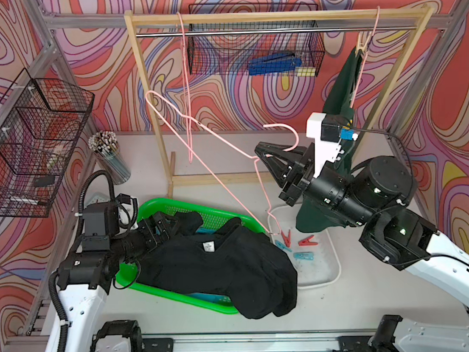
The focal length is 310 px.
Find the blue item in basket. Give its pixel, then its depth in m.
(267, 64), 0.836 m
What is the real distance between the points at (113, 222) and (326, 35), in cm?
83.0
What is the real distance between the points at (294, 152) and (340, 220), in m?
0.13
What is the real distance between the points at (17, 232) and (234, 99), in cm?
79.2
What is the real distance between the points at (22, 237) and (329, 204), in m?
0.81
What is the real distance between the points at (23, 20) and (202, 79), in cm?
53.5
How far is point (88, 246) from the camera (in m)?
0.56
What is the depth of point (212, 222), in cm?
92.0
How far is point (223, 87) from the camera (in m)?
1.12
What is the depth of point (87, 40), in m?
0.97
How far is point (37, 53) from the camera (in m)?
0.91
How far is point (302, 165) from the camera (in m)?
0.47
